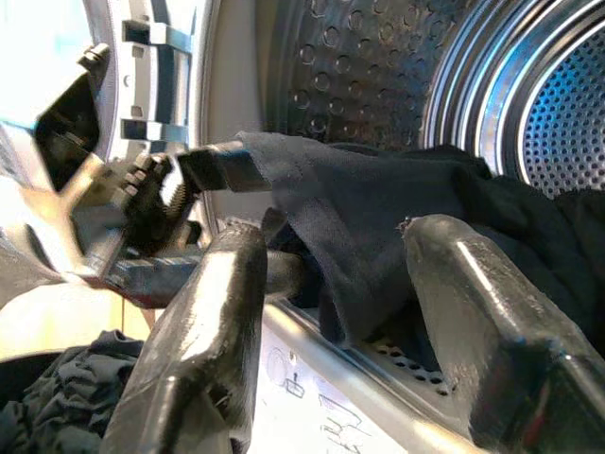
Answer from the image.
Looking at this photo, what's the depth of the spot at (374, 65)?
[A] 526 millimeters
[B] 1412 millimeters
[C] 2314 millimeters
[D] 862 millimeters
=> A
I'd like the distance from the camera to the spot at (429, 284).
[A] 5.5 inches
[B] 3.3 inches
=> B
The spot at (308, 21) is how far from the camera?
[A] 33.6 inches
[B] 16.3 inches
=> B
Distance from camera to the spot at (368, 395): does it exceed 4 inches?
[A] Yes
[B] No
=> A
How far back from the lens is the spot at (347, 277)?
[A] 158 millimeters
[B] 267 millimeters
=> A
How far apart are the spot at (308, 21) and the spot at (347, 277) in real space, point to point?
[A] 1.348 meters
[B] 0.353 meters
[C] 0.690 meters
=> B
